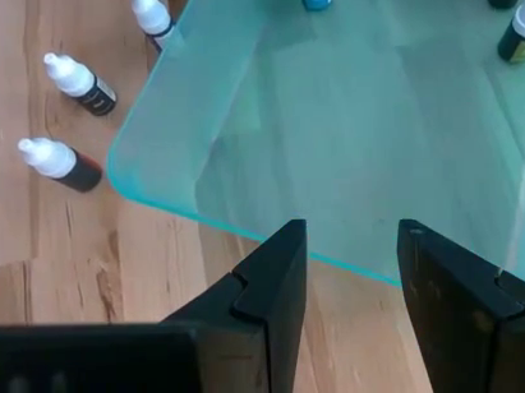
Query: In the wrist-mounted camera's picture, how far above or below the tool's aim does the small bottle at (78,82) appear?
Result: up by 2.0 centimetres
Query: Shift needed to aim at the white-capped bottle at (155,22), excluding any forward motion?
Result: left by 10.1 centimetres / up by 4.9 centimetres
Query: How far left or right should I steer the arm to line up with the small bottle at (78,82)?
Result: left by 13.9 centimetres
